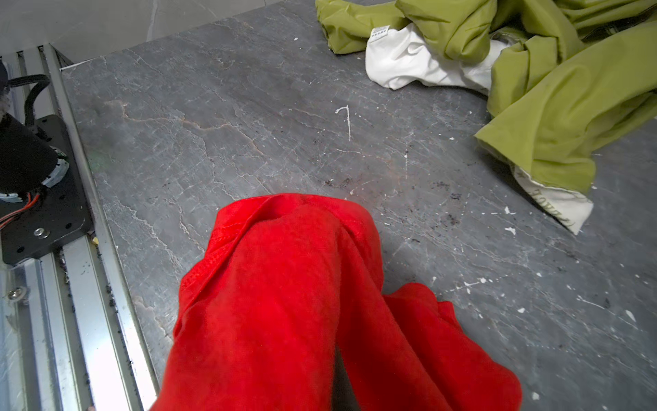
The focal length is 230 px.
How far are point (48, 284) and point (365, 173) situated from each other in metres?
0.340

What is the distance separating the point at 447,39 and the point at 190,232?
0.376 metres

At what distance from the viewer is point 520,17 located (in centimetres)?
30.9

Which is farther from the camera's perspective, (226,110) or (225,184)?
(226,110)

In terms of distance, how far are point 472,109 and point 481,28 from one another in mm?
106

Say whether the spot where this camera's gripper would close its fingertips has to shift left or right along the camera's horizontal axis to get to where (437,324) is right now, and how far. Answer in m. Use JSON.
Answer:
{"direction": "right", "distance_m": 0.091}

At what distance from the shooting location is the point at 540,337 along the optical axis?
0.673ft

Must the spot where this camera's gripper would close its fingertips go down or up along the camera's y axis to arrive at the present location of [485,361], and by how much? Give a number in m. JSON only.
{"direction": "down", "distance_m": 0.047}

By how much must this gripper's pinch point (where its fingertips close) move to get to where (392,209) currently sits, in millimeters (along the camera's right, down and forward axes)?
(90, -46, 170)

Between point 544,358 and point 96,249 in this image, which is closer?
point 544,358

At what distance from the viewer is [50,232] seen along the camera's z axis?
23.1cm

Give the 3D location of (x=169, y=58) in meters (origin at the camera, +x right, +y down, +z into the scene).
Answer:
(-0.254, -0.242, 0.404)

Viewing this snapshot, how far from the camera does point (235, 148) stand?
0.304 m

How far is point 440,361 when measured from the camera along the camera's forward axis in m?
0.155

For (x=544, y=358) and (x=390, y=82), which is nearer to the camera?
(x=544, y=358)

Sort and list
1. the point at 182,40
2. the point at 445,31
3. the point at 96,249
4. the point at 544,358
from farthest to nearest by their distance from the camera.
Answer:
the point at 182,40, the point at 445,31, the point at 96,249, the point at 544,358

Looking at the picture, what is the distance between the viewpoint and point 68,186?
0.844ft

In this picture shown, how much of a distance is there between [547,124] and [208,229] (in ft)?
1.169

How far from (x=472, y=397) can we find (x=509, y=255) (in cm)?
15.8

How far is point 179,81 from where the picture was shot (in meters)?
0.373

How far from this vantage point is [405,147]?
31.1 cm

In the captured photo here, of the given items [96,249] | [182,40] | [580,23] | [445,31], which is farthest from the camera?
[182,40]

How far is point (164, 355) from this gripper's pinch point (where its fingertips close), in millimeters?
172

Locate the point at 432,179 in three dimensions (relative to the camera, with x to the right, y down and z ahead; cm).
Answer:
(14.7, -3.0, 28.7)

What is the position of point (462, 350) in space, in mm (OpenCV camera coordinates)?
(101, 93, 157)

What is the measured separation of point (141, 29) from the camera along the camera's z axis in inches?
18.72

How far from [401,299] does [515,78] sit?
29.0 cm
